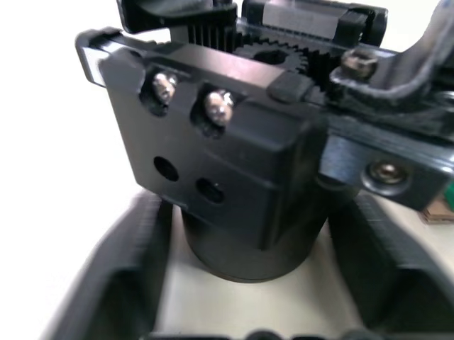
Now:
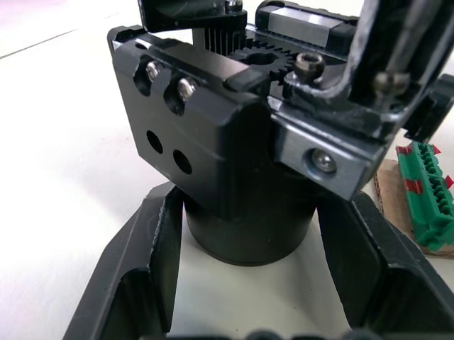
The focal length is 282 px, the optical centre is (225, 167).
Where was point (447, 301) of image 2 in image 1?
on the gripper
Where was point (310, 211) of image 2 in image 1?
on the gripper
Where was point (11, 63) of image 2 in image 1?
out of view
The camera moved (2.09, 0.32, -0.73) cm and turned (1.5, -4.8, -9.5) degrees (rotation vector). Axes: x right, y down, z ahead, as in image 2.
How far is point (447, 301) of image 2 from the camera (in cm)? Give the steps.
Same point in image 1: it moves with the camera, so can't triangulate
Depth by eye ~ 5.3 cm
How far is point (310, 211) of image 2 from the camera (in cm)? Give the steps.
Same point in image 1: it moves with the camera, so can't triangulate
Depth by eye ~ 8.2 cm
